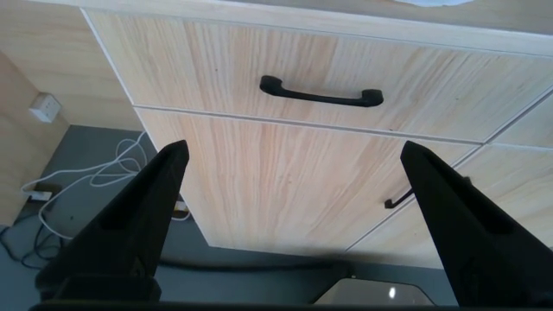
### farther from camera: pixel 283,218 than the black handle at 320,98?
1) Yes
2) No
1

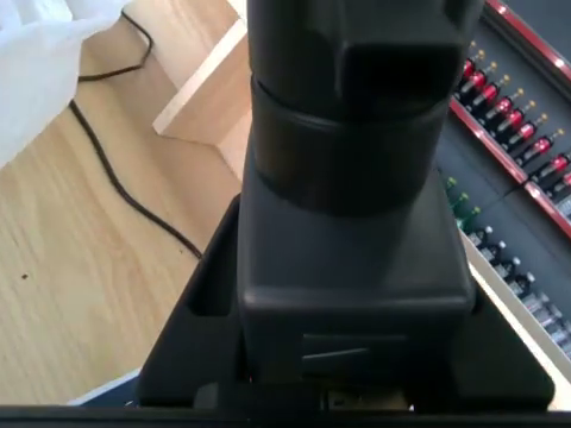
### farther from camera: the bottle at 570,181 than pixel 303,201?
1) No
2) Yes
2

